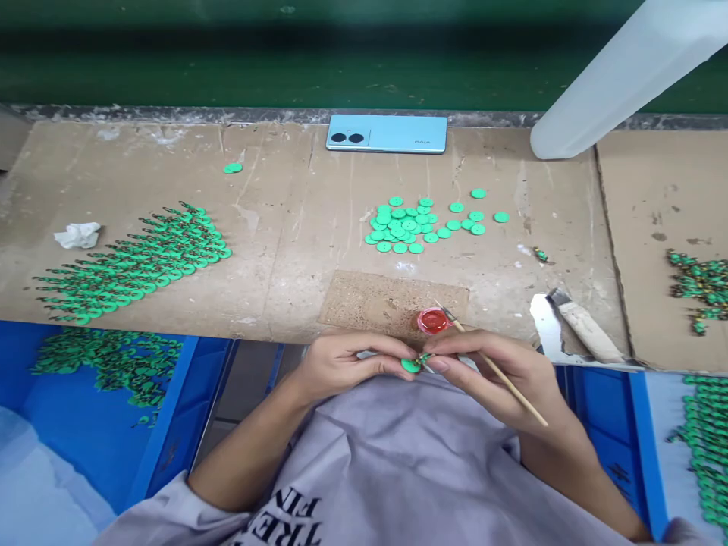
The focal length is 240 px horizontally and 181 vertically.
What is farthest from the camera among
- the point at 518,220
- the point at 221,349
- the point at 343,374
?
the point at 221,349

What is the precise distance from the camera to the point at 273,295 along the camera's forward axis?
0.29 metres

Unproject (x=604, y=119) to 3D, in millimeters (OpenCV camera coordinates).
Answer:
(246, -208, 252)

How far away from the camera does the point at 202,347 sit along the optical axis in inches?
16.07

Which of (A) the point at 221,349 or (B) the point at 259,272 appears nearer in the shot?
(B) the point at 259,272

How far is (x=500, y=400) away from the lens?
17.2 cm

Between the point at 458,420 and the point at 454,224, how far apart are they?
33.7cm

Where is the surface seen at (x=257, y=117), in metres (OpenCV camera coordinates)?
(-0.157, -0.303, 0.348)

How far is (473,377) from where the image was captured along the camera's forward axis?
0.18 metres

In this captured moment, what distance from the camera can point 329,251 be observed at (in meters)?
0.30

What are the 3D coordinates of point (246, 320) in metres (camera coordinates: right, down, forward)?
(-0.142, 0.075, 0.286)

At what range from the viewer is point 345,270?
295mm

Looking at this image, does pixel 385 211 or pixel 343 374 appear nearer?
pixel 343 374

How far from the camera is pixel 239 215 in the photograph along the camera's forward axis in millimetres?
316

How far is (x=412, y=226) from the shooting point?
30.1cm

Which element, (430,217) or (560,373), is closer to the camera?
(430,217)

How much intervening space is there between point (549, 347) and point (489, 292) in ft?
0.32

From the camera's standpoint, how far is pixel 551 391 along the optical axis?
170 mm

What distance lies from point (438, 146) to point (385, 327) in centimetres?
31.8

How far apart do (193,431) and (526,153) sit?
81.9 centimetres

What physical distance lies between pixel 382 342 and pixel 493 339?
0.268 ft

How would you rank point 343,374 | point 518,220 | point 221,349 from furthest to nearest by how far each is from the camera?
point 221,349, point 518,220, point 343,374

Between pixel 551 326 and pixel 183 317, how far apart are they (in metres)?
0.43
